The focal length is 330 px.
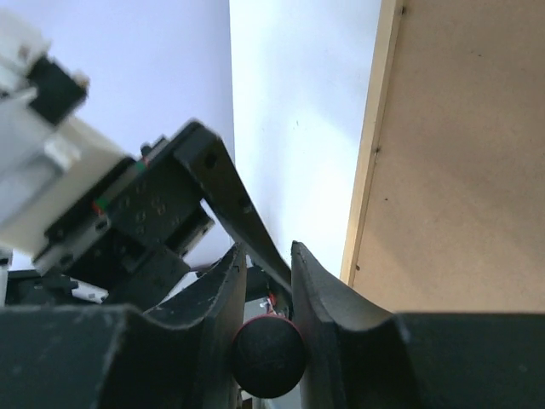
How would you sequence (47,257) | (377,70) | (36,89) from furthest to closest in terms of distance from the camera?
1. (377,70)
2. (47,257)
3. (36,89)

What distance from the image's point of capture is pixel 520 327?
3.3 centimetres

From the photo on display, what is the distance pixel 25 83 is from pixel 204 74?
0.674 metres

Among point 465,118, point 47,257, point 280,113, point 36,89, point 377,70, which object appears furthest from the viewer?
point 280,113

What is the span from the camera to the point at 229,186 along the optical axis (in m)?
0.168

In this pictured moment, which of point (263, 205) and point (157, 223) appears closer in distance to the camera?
point (157, 223)

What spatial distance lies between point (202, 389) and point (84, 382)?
0.039 meters

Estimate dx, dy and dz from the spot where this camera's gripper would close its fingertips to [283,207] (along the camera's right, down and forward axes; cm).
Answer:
(1.5, -1.7, 36.4)

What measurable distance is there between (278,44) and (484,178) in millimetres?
320

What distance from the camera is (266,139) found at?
0.528 meters

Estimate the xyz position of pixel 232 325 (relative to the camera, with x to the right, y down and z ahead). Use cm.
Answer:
(-1.2, 3.2, 9.2)

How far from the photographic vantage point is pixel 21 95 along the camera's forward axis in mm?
93

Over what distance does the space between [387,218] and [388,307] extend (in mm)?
83

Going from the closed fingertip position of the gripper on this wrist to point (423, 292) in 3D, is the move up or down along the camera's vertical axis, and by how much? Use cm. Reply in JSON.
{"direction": "down", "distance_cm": 4.8}

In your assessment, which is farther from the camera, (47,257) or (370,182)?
(370,182)

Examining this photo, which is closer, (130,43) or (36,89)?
(36,89)

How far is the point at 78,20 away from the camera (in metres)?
0.580

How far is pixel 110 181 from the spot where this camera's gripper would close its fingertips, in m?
0.078

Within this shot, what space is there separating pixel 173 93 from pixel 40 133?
66.8cm

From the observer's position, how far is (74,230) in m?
0.148

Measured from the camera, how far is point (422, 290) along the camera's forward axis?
0.838ft

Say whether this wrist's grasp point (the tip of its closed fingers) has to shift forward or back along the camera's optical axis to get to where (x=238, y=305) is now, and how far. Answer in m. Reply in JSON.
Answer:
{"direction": "back", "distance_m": 0.042}

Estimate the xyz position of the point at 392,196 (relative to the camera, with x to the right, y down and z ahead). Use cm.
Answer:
(9.5, -0.9, 27.0)

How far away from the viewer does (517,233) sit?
0.181 meters

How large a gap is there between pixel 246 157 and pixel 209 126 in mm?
186

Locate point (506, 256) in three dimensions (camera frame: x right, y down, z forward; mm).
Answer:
(132, 28, 189)

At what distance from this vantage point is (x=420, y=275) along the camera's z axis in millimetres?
256
